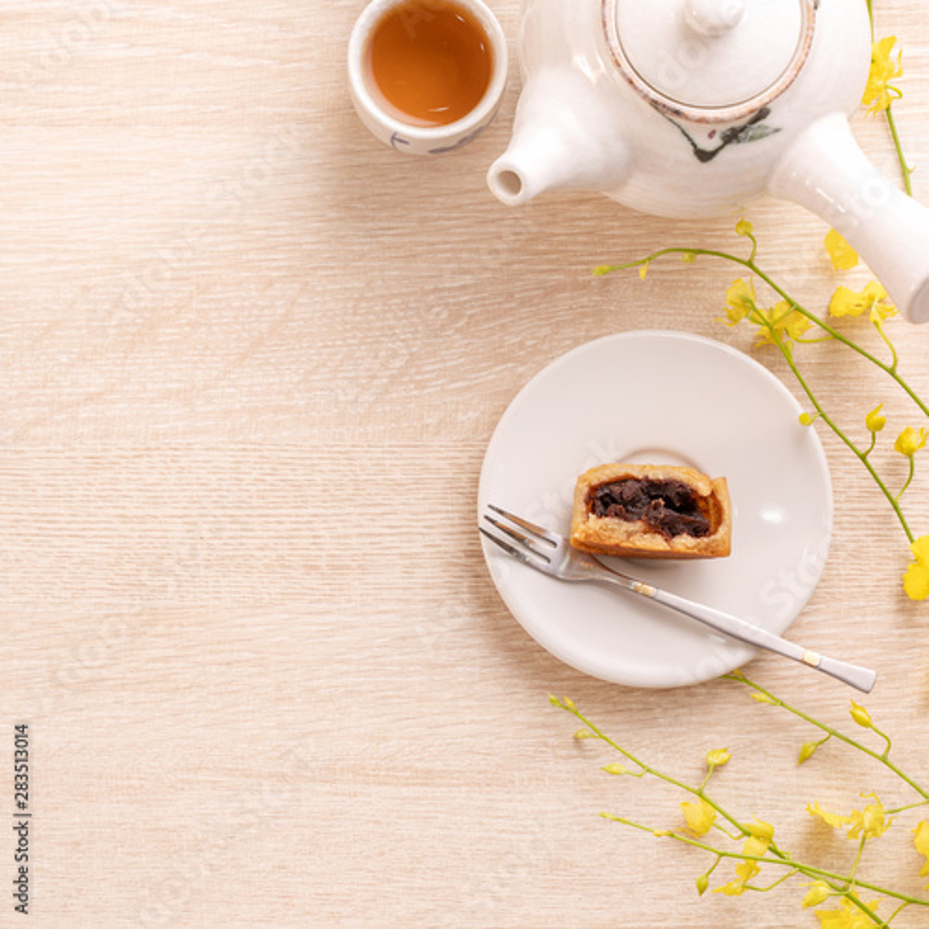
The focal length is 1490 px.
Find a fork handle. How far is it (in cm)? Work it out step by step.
Location: (760, 638)
Opposite edges: (632, 586), (874, 684)
Apparent size = √((874 - 632)² + (684 - 586)²) = 261 px
Real size ≈ 8.6 cm
Depth = focal length · real size / apparent size = 1490 · 8.6 / 261 = 49.1 cm
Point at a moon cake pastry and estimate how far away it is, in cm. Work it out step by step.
Location: (651, 513)
Opposite edges: (575, 508), (731, 517)
Apparent size = √((731 - 575)² + (517 - 508)²) = 156 px
Real size ≈ 5.1 cm
Depth = focal length · real size / apparent size = 1490 · 5.1 / 156 = 48.7 cm
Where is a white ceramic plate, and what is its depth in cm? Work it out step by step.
Location: (664, 430)
Opposite edges: (638, 333), (690, 682)
Apparent size = √((690 - 638)² + (682 - 333)²) = 353 px
Real size ≈ 11.8 cm
Depth = focal length · real size / apparent size = 1490 · 11.8 / 353 = 49.8 cm
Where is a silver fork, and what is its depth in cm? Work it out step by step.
Location: (595, 571)
Opposite edges: (480, 526), (874, 682)
Apparent size = √((874 - 480)² + (682 - 526)²) = 424 px
Real size ≈ 14.1 cm
Depth = focal length · real size / apparent size = 1490 · 14.1 / 424 = 49.5 cm
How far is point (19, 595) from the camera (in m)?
0.514
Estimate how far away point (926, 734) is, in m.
0.516
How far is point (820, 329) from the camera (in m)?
0.519
